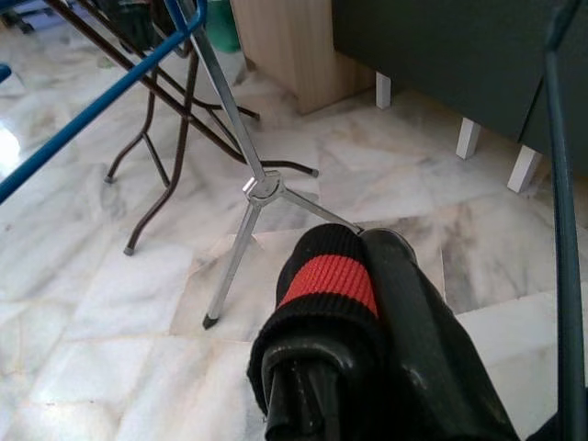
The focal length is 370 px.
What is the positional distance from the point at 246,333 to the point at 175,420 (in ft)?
0.690

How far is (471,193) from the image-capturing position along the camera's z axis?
3.273 feet

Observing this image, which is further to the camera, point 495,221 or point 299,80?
point 299,80

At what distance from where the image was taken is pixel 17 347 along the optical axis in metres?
0.886

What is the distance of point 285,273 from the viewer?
0.078 m

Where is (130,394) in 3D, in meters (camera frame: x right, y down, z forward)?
(-0.337, 0.366, 0.761)

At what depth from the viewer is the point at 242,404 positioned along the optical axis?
71.2cm

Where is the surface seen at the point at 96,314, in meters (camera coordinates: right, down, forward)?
(-0.486, 0.241, 0.913)

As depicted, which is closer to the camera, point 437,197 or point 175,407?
point 175,407

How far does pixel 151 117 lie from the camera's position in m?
1.209

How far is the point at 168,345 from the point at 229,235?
326mm

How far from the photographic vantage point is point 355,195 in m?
1.062

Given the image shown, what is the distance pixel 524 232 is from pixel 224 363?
2.487 ft

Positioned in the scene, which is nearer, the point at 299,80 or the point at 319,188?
the point at 319,188

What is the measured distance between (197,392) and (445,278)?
583mm

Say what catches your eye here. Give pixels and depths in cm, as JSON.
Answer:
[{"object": "red-banded black sleeve", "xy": [329, 280], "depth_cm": 6.4}]

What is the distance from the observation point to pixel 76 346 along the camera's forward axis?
861 millimetres

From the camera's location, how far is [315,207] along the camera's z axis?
84.6cm
